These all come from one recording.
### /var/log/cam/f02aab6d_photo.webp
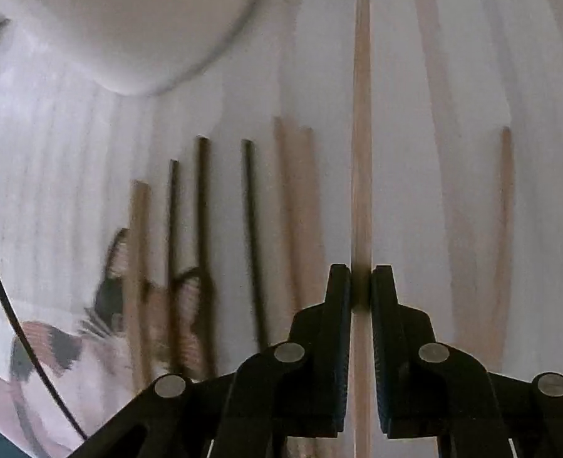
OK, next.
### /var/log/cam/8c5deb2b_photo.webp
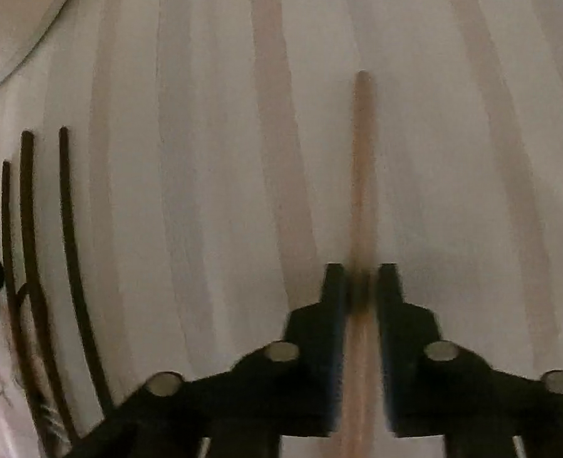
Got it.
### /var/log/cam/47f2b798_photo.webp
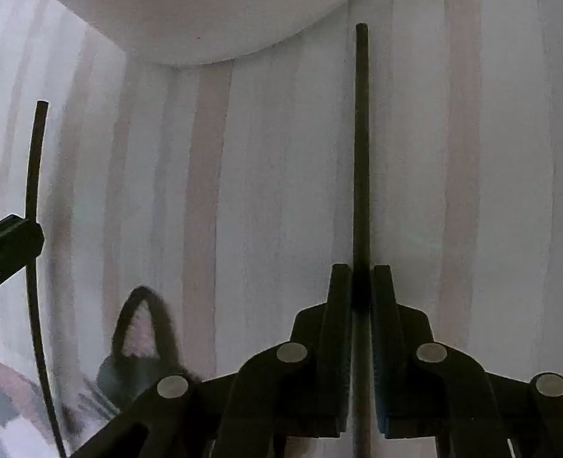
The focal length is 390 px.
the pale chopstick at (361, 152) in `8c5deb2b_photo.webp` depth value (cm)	13.5
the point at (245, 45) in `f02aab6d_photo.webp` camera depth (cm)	21.0
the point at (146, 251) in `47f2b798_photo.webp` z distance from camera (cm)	15.3
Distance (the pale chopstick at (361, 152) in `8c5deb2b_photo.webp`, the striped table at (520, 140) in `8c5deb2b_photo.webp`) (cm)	6.0
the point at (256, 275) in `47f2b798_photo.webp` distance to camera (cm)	13.8
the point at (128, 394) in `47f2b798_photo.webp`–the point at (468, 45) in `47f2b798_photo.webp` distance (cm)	20.8
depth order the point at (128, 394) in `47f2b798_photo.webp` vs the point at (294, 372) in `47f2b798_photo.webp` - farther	point at (128, 394) in `47f2b798_photo.webp`
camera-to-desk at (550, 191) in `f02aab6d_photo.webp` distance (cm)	14.1
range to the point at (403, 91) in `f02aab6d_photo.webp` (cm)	17.1
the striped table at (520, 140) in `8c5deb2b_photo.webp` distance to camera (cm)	11.9
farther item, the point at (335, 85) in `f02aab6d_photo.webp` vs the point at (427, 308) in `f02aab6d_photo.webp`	point at (335, 85) in `f02aab6d_photo.webp`
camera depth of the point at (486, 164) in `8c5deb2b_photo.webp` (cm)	12.3
